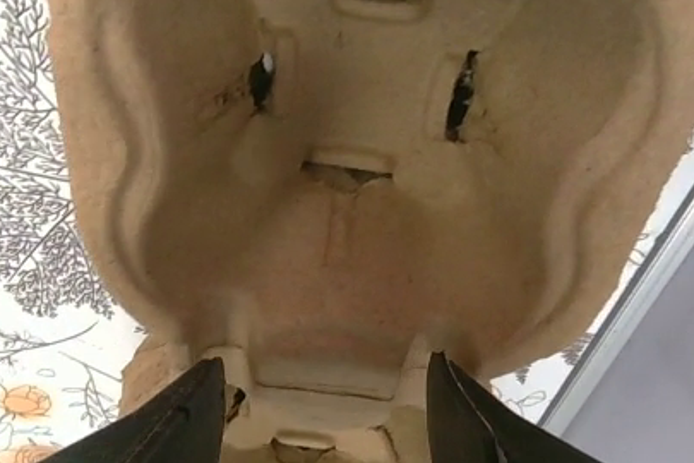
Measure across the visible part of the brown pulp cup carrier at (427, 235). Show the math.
True span: about 10.0 cm
Opposite edges: (83, 235), (636, 235)
Span in pixels = 636 - 83 = 553 px
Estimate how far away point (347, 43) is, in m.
0.143
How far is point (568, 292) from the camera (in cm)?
12.9
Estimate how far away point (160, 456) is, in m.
0.094
